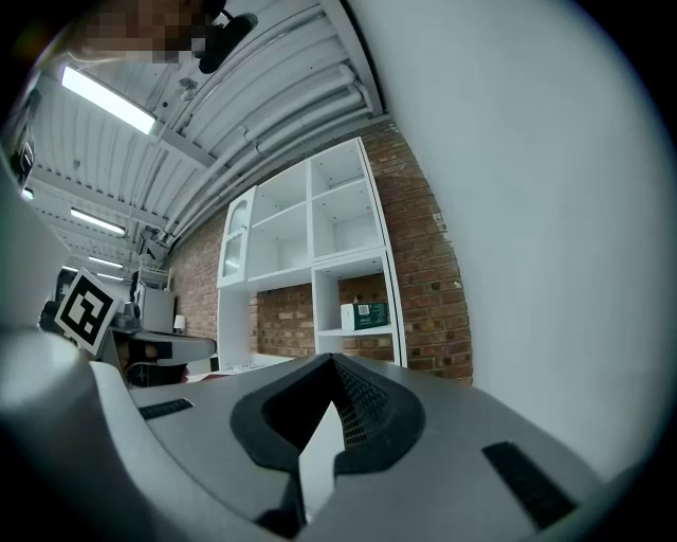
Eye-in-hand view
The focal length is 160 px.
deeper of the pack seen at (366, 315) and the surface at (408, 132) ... surface at (408, 132)
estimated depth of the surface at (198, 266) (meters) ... 1.69
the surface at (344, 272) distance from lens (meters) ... 0.67
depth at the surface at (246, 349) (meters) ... 0.93
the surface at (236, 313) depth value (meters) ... 0.92
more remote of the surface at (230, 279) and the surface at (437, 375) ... surface at (230, 279)
